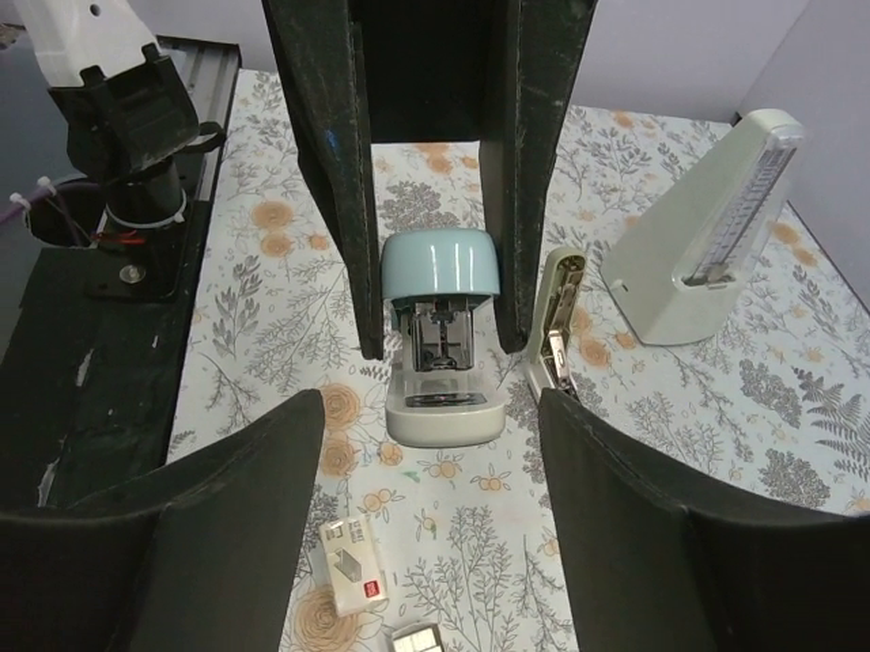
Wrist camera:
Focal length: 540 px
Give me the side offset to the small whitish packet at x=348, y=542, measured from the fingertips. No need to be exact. left: 2 inches
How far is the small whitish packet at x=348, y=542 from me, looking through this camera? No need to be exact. 13 inches
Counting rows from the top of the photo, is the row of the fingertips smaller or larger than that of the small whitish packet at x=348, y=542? smaller
